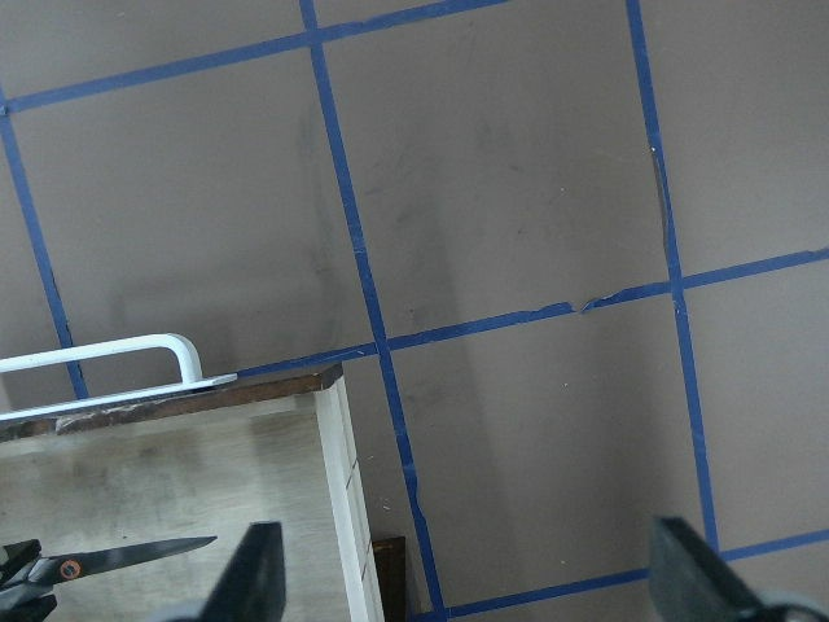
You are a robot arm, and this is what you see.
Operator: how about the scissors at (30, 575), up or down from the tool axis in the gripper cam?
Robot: Down.
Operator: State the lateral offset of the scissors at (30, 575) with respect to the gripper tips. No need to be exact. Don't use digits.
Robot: Left by twenty-two centimetres.
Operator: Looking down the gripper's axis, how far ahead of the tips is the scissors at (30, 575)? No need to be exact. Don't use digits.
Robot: Sixteen centimetres.
